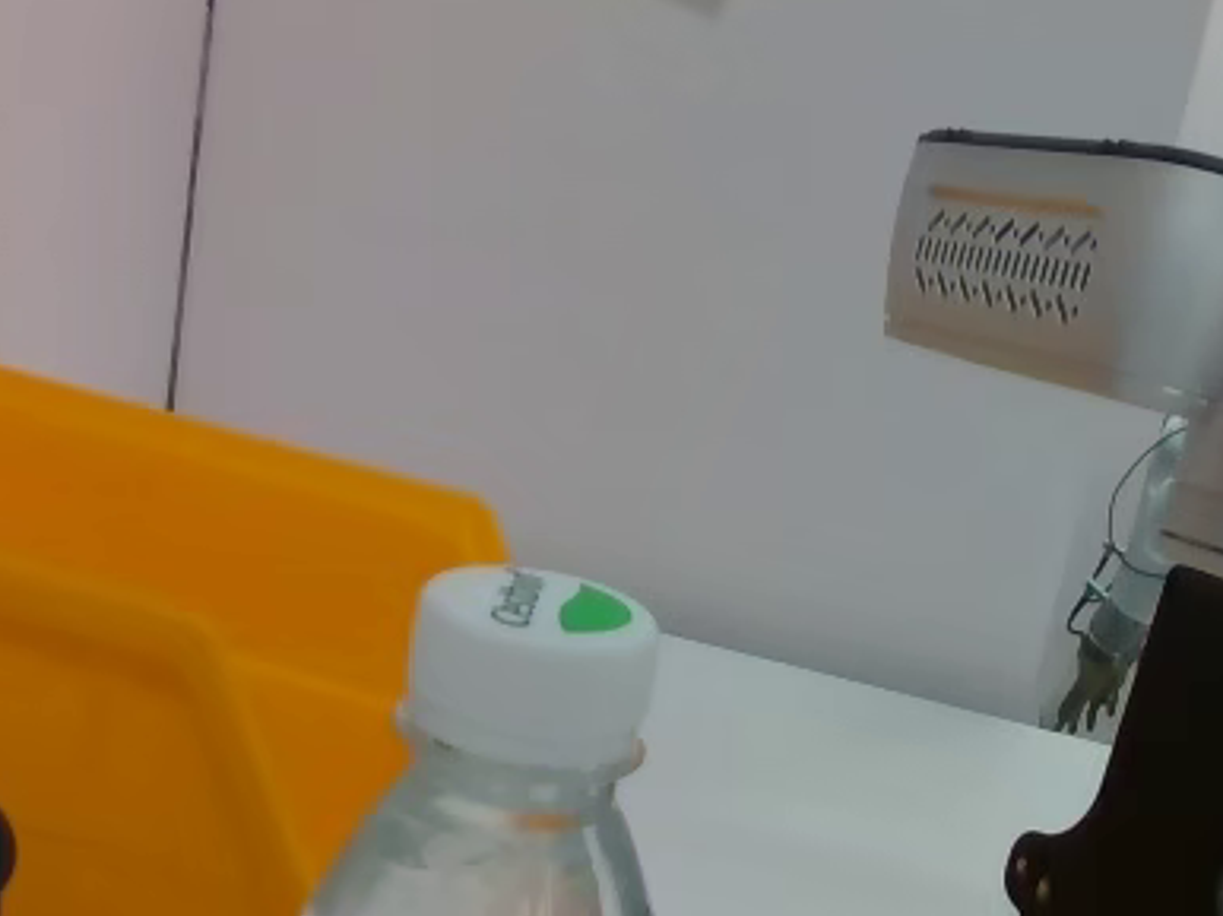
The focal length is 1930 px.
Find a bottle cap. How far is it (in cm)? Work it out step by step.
Position in the image: (533, 664)
Endpoints: (412, 651), (650, 685)
Apparent size = √((650 − 412)² + (685 − 651)²) = 240 px
Physical size ≈ 3.0 cm
Distance = focal length × physical size / apparent size = 1930 × 3.0 / 240 = 24.1 cm
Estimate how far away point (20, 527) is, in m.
0.55
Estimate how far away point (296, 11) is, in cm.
81.3
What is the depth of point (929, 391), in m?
0.82
